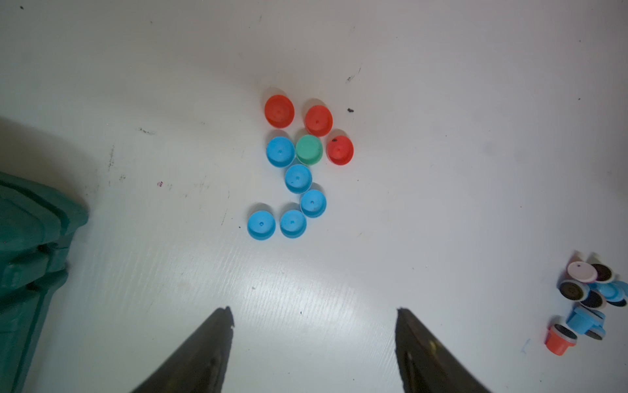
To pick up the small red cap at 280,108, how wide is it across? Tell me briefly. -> About 0.026 m across.
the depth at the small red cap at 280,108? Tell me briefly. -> 0.196 m.
